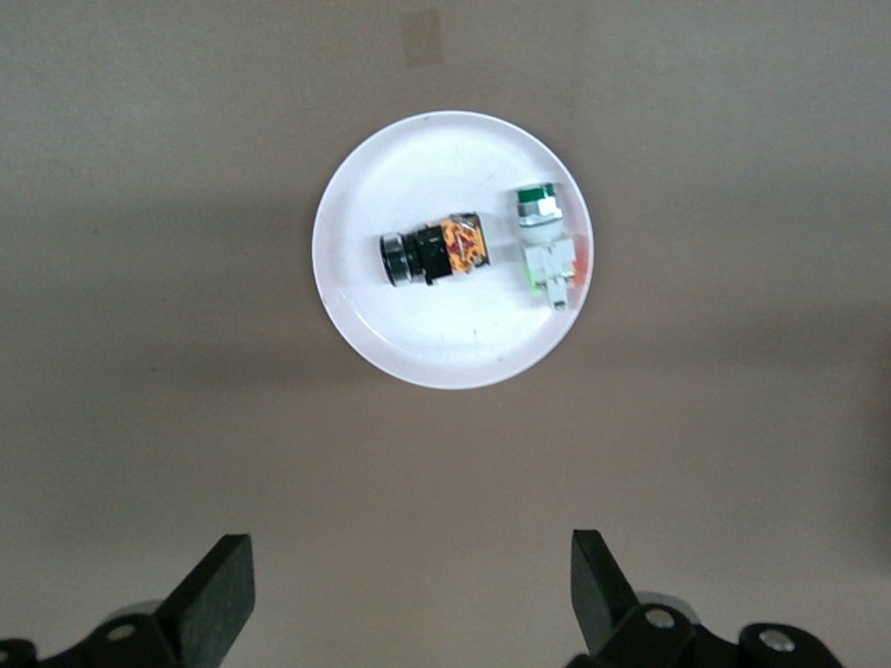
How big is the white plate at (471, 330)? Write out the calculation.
True size: about 18.5 cm
Opposite edges: (312, 249), (592, 249)
Apparent size = 592 - 312 = 280 px
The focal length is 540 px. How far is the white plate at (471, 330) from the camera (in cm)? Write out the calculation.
Distance = focal length * true size / apparent size = 540 * 18.5 / 280 = 35.7 cm
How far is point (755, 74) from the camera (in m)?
0.34
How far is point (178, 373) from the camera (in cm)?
40.2
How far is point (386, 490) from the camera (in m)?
0.44
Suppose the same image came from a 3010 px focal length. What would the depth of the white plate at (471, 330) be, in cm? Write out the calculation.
Distance = focal length * true size / apparent size = 3010 * 18.5 / 280 = 198.9 cm
